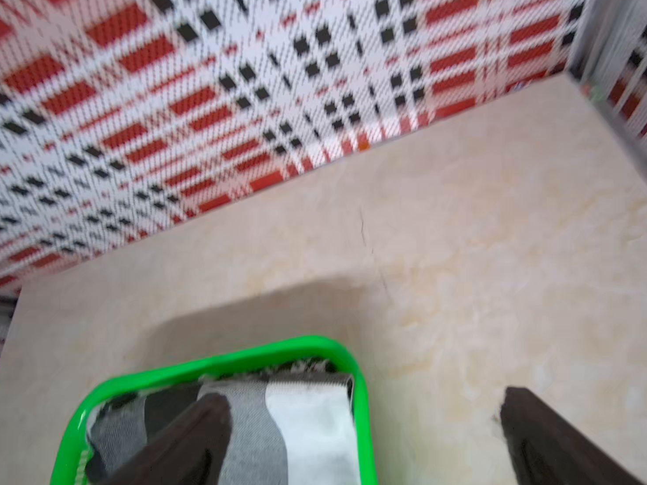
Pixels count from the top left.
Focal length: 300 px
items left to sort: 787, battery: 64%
Q: Compute the depth of point (637, 277) in camera coordinates.
A: 295 millimetres
Q: Does point (151, 220) appear deeper in the image than the spot at (312, 433)? True or false?
A: True
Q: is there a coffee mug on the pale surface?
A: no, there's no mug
Q: From the camera's point of view, how much farther is point (570, 73) than point (533, 212)?
A: 70 millimetres
Q: I need to know: is point (378, 298) nearer the camera than point (417, 366) is? True or false?
A: False
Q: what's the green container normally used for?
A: holding or storing things
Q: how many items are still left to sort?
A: there are 787 items left to sort.
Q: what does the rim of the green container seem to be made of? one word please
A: plastic
